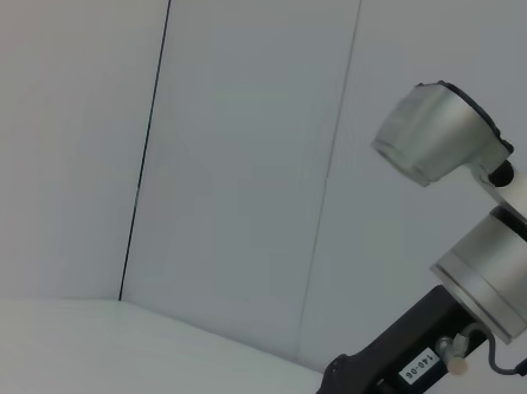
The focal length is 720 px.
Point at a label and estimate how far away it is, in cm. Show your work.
Location: (428, 357)
Edge pixels: (405, 379), (434, 353)
Apparent size = sqrt((434 - 405)^2 + (379 - 353)^2) = 39 px
Real size: about 2.4 cm
Depth = focal length * real size / apparent size = 720 * 2.4 / 39 = 44.3 cm
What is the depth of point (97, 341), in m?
0.943
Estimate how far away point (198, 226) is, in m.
1.193
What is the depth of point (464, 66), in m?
0.896
